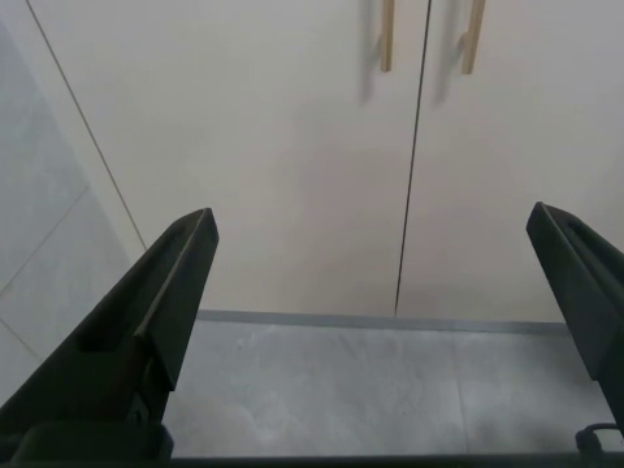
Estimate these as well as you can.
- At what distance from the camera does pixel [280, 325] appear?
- Around 0.85 m.
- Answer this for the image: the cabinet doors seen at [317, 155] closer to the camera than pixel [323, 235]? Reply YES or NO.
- YES.
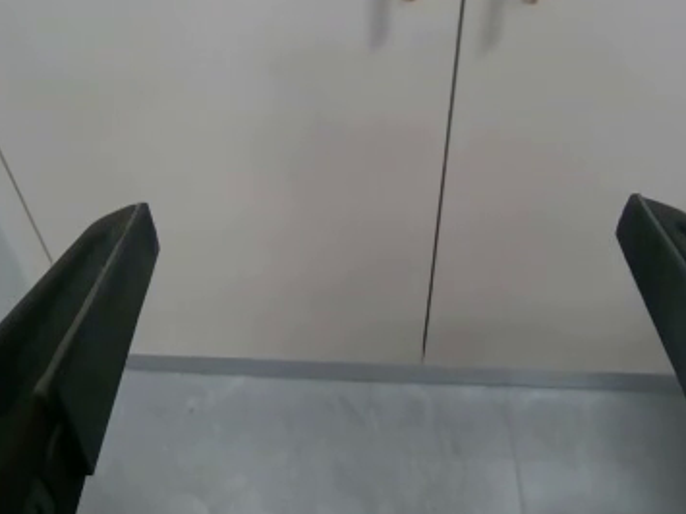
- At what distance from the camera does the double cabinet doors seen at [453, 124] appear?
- Around 0.50 m.
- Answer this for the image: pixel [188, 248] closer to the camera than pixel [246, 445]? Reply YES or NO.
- YES.
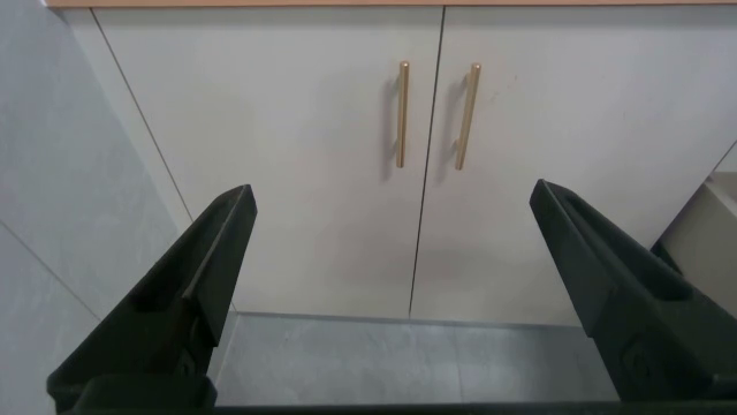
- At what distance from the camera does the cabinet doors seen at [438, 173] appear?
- Around 0.53 m.
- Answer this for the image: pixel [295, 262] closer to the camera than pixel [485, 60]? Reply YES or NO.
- NO.
